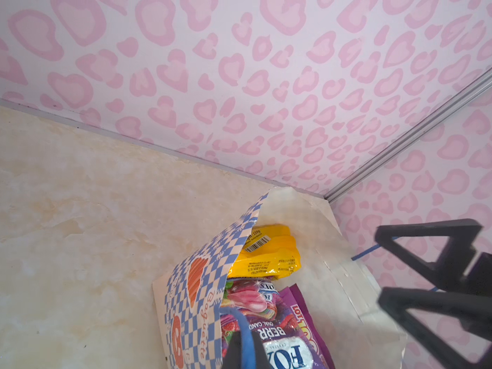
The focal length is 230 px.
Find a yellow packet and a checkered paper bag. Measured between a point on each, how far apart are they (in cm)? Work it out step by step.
Yellow packet: at (269, 256), depth ≈ 32.9 cm
Checkered paper bag: at (365, 340), depth ≈ 30.0 cm
Offset across the image ≈ 15.3 cm
Depth offset = 32.9 - 30.0 = 2.9 cm
Straight-line distance = √(offset across the image² + depth offset²) = √(15.3² + 2.9²) = 15.6 cm
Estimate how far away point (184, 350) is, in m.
0.238
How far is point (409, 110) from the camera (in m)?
0.709
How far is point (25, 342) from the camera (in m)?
0.301
